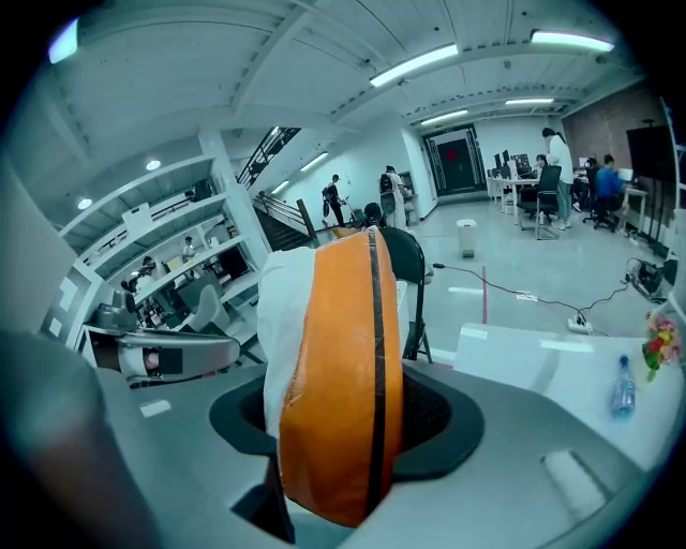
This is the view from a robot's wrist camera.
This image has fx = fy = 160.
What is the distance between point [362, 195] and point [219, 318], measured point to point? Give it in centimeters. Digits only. 448.8
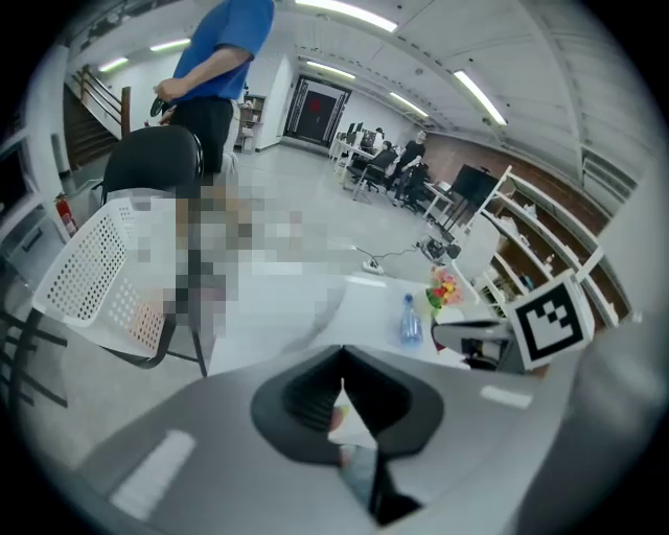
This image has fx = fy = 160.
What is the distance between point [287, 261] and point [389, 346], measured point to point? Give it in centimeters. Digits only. 41.8
